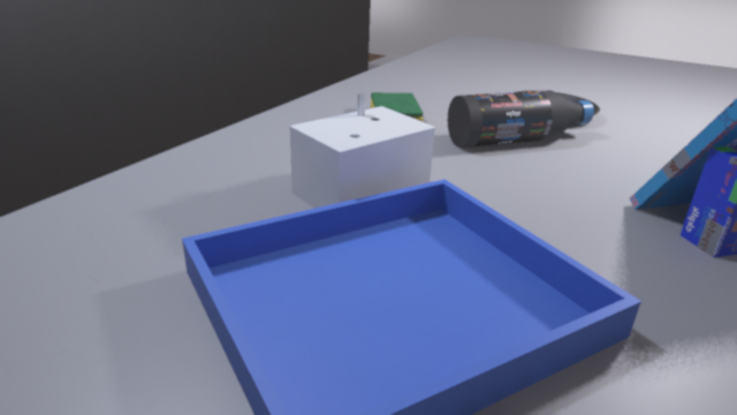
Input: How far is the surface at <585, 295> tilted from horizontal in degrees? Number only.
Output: 90
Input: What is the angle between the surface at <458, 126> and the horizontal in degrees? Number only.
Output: 90
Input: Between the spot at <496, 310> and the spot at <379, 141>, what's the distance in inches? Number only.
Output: 7.0
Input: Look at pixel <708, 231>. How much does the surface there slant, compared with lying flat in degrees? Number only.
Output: 90
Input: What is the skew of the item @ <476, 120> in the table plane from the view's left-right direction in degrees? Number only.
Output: 18
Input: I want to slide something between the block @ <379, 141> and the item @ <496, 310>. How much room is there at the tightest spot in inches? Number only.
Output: 0.5
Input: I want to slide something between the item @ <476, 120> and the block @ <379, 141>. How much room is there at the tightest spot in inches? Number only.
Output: 4.3
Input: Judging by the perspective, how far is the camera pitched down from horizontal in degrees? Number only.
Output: 28
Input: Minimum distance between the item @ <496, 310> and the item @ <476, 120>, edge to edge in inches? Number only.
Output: 5.6
